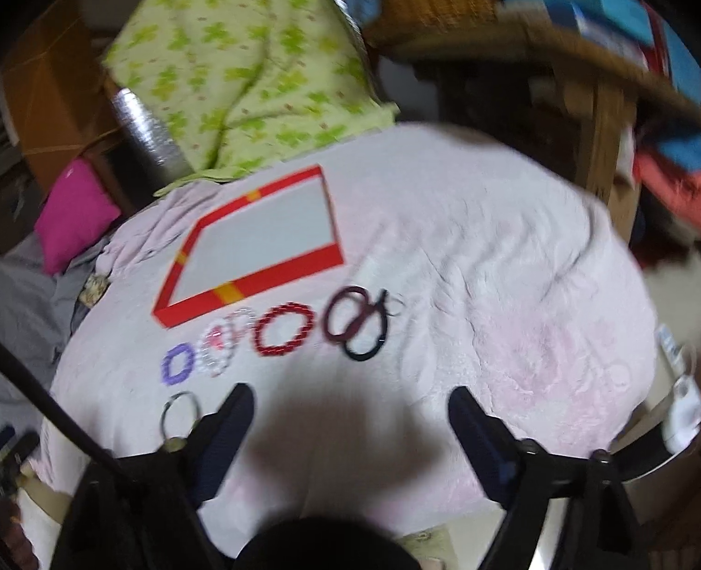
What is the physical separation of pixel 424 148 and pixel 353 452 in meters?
0.531

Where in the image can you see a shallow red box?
(279, 279)

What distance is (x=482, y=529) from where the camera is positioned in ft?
0.397

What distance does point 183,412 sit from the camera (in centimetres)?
23.5

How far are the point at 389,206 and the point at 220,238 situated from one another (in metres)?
0.288

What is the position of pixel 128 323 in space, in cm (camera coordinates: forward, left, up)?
(39.4, 40.0, -6.0)

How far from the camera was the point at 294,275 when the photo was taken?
12.23 inches

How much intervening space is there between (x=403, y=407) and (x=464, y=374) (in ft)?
0.172

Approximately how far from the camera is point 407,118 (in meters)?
0.988

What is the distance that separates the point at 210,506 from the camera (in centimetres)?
16.6

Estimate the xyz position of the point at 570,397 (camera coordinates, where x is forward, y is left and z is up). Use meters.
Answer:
(0.161, -0.175, -0.083)

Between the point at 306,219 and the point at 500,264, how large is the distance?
26.6cm

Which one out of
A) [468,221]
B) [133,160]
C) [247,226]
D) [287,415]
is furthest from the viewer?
[133,160]

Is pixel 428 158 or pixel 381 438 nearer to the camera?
pixel 381 438

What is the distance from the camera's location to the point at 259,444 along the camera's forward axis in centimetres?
19.7

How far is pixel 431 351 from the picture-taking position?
213 mm

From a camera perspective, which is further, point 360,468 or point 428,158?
point 428,158

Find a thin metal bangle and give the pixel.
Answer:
(180, 411)

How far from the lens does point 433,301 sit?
9.62 inches
